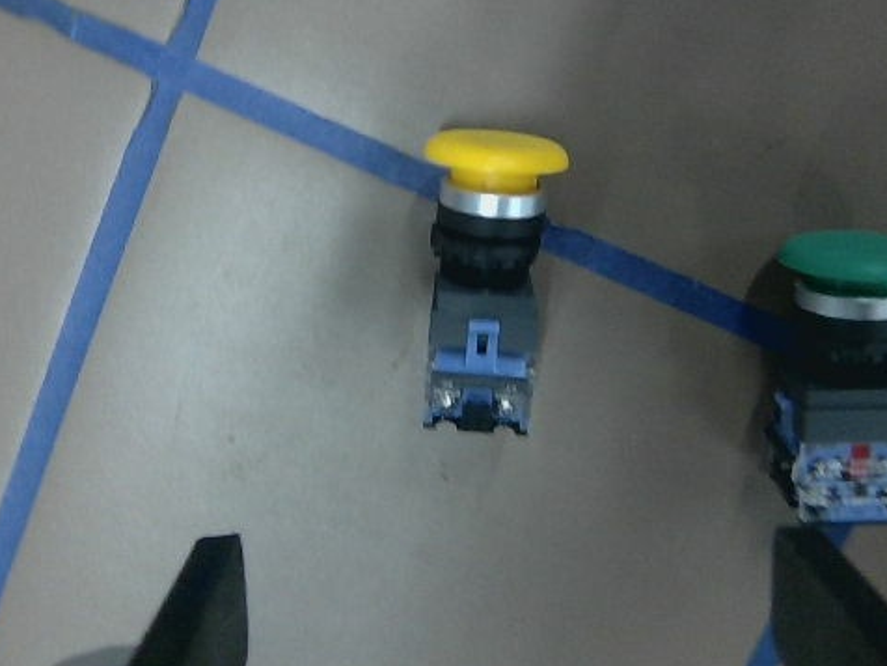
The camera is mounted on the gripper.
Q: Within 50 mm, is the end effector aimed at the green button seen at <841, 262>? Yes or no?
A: No
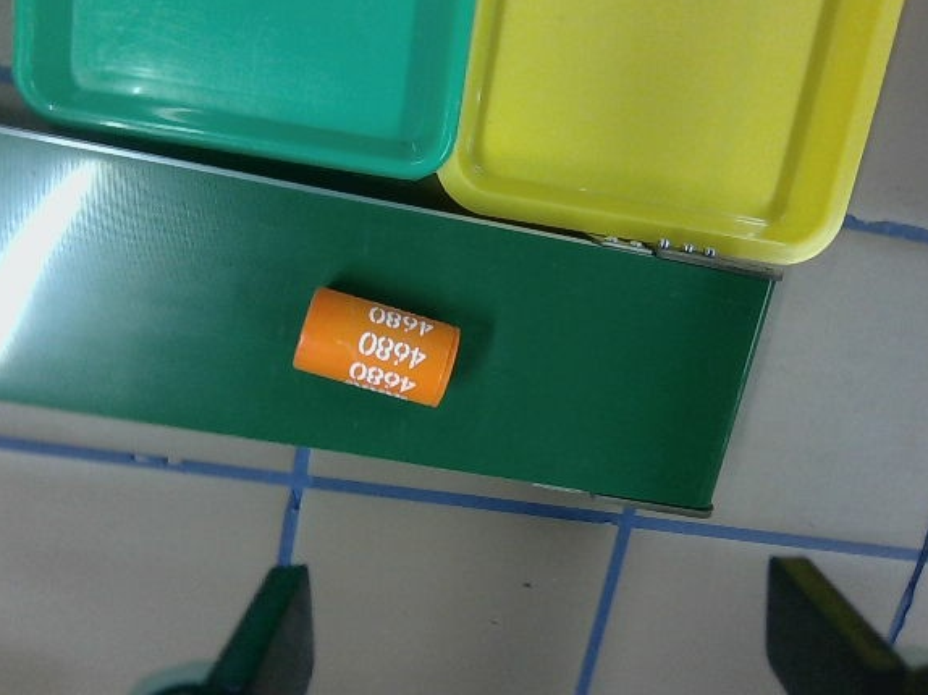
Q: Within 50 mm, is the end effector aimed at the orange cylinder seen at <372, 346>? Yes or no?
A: No
